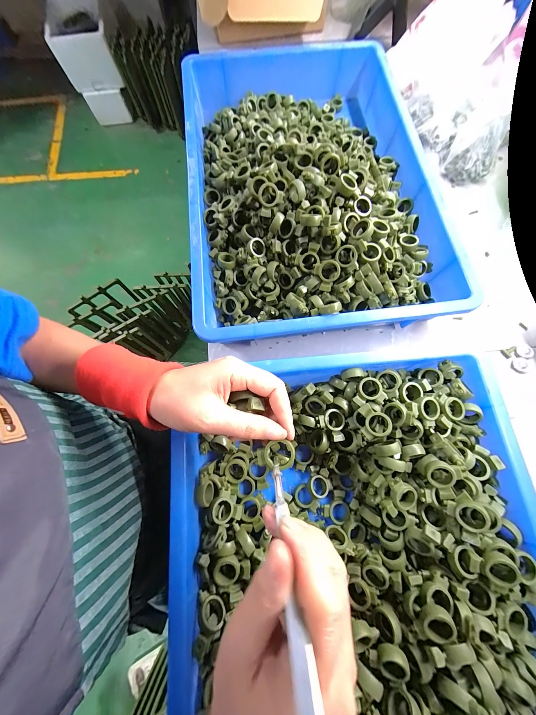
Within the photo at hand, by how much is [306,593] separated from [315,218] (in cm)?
33.9

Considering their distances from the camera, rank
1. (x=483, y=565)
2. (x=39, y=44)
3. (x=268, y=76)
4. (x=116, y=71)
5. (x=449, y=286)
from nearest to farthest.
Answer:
(x=483, y=565), (x=449, y=286), (x=268, y=76), (x=116, y=71), (x=39, y=44)

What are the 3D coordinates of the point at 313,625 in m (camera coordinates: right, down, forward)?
(0.022, 0.130, 0.115)

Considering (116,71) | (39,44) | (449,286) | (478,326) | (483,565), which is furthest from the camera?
(39,44)

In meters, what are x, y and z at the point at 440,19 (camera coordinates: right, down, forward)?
(0.328, -0.643, 0.450)

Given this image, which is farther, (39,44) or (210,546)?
(39,44)

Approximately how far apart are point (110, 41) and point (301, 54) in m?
1.575

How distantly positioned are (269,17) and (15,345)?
786mm

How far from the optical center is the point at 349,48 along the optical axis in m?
0.436

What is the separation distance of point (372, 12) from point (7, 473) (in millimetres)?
942

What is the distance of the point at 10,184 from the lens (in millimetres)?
1561

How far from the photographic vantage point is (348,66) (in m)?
0.456

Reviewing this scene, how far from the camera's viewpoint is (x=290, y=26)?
0.518 m

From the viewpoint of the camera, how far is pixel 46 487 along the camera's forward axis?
6.85 inches

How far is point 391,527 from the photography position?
10.37 inches

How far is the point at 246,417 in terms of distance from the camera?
19.9 cm

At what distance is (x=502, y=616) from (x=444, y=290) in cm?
36.8

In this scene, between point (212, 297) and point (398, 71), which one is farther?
point (398, 71)

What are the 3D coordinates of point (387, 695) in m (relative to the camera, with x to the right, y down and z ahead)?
(0.108, 0.306, 0.213)

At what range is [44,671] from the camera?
0.140 metres

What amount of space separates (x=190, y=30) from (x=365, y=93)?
137.9 centimetres

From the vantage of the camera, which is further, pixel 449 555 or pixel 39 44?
pixel 39 44

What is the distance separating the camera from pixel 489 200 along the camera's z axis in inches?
17.31
